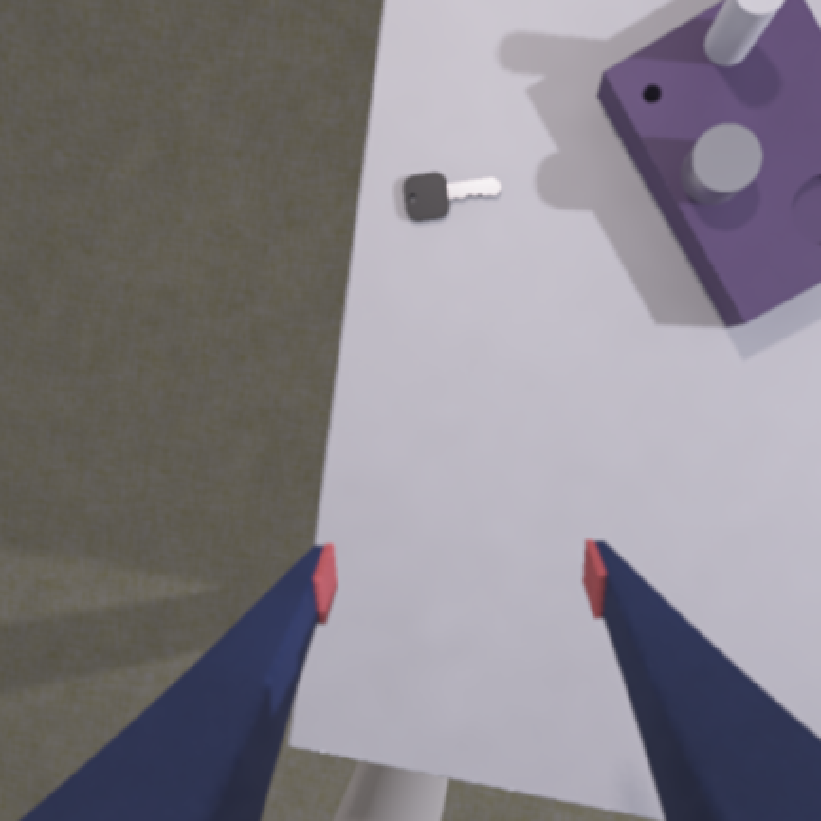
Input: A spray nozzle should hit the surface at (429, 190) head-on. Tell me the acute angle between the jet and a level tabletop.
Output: About 90°
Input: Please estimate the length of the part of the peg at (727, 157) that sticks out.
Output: About 0.8in
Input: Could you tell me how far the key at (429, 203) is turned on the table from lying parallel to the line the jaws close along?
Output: About 5°
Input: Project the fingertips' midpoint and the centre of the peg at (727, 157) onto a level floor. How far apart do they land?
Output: About 6.6in
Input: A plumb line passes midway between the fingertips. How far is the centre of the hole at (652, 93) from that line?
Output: About 7.3in
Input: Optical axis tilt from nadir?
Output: About 12°
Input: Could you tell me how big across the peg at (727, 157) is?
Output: About 1.1in
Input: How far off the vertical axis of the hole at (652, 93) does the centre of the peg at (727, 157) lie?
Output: About 1.8in
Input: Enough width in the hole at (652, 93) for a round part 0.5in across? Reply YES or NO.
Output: NO
